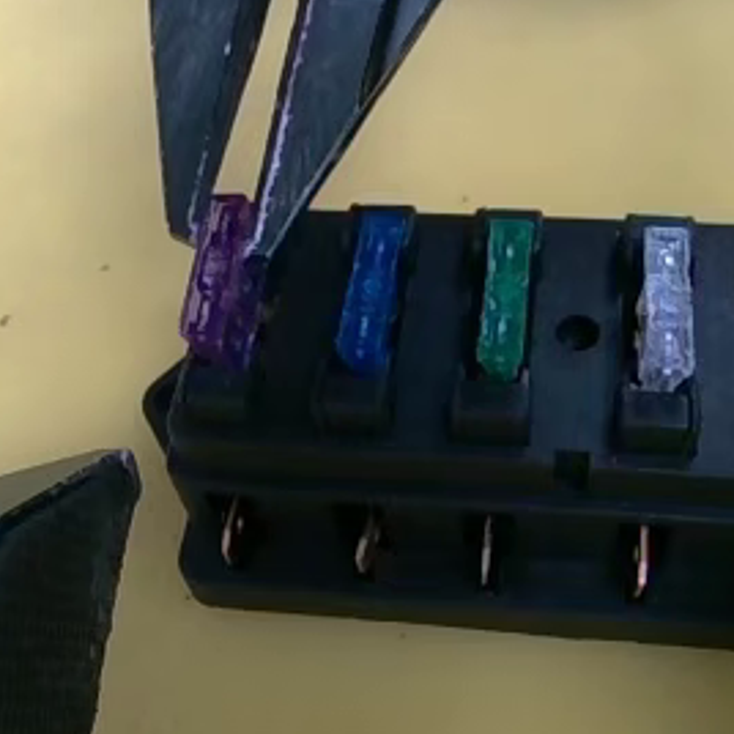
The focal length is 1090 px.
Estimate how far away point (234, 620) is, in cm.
13.6
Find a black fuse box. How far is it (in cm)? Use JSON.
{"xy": [691, 513], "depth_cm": 11.4}
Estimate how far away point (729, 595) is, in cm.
12.2
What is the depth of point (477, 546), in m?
0.126
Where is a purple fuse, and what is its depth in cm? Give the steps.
Position in the image: (223, 299)
Edge pixels: (211, 362), (244, 198)
Size in the image = √((244 − 211)² + (362 − 198)²) = 167 px
Actual size ≈ 1.9 cm
Distance = focal length × actual size ÷ size in the image = 1090 × 1.9 ÷ 167 = 12.4 cm
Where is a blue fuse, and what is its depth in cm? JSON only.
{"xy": [382, 236], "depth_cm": 12.4}
